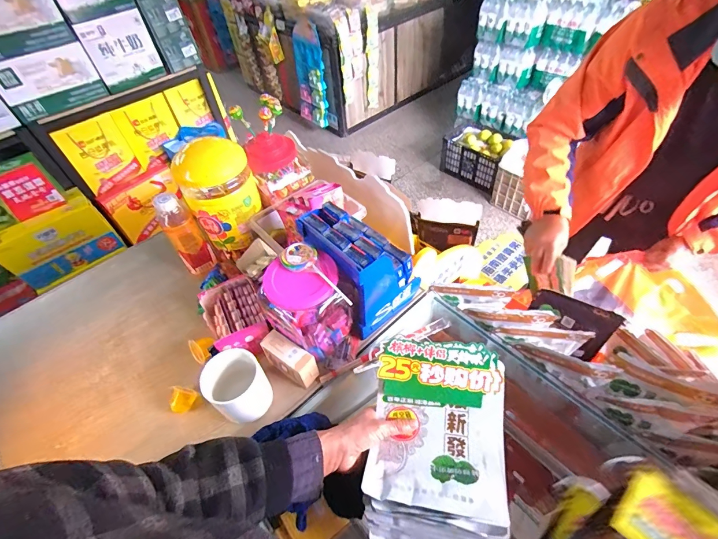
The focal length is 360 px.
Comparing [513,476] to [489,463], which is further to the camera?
[513,476]

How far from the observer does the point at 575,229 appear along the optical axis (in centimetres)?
104.7

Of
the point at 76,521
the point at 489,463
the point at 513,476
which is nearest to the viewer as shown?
the point at 76,521

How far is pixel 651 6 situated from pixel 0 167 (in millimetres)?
2072

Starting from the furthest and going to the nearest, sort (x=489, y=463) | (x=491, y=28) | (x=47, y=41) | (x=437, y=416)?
(x=491, y=28) → (x=47, y=41) → (x=437, y=416) → (x=489, y=463)

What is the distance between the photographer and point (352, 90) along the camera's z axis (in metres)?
2.637

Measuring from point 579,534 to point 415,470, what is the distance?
0.193m

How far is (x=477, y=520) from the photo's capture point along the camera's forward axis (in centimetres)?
41.5

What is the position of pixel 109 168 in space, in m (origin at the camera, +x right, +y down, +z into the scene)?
(-1.233, -0.499, 1.761)

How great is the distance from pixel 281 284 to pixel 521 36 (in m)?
2.344

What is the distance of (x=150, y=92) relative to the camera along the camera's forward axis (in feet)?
5.718

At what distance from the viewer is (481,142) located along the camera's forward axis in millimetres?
2268

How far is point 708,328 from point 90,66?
247.9 cm

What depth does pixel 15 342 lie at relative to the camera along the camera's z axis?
0.724 metres

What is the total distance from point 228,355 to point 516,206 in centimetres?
195.7

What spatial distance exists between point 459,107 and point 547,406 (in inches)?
88.89

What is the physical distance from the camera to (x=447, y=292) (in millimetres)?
727

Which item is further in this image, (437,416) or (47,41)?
(47,41)

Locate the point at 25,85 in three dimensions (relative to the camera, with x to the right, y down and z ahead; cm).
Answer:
(-130.7, -72.2, 139.8)

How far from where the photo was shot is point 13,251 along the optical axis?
59.27 inches

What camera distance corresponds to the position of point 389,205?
0.868 m

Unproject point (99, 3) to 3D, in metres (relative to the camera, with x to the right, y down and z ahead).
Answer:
(-1.038, -1.064, 1.427)

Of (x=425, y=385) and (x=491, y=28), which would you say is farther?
(x=491, y=28)
